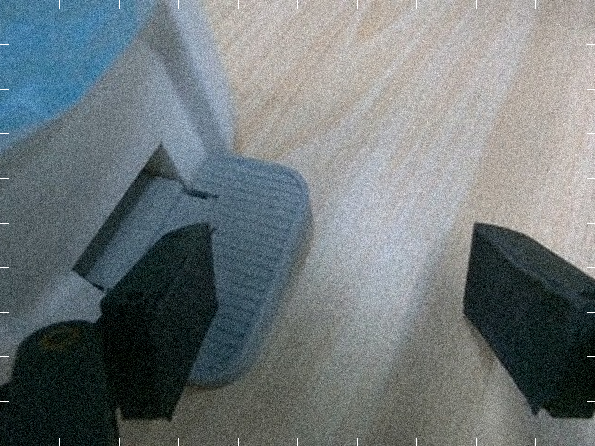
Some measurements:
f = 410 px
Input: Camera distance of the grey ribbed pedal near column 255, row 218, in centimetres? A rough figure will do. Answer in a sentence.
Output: That's 12 cm.
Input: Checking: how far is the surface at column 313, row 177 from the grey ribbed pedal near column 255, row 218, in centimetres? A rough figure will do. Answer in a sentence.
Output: I'd say 3 cm.
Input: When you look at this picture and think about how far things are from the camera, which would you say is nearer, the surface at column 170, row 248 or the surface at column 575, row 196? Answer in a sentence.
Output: It's the surface at column 170, row 248.
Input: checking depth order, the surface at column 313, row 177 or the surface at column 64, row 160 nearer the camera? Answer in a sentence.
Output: That would be the surface at column 64, row 160.
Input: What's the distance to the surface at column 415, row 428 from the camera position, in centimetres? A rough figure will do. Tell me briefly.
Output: 9 cm or so.
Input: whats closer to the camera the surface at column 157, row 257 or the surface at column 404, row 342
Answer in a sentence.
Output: It looks like the surface at column 157, row 257 is nearer.
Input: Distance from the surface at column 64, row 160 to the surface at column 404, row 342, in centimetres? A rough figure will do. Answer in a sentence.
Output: I get 9 cm.
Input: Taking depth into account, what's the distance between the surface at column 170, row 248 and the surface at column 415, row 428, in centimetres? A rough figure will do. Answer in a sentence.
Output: The distance is about 7 cm.
